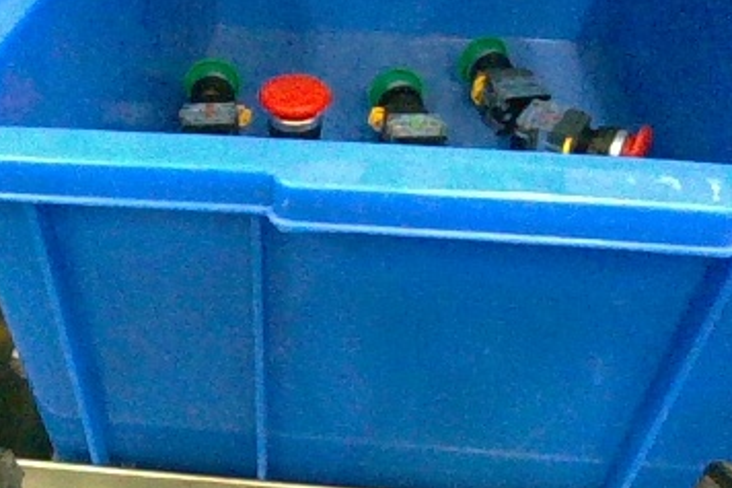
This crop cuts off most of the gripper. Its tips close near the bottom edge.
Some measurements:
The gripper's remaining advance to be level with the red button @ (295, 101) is 42.7 centimetres.
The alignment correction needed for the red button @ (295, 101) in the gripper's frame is 0.5 centimetres right and 8.1 centimetres down.
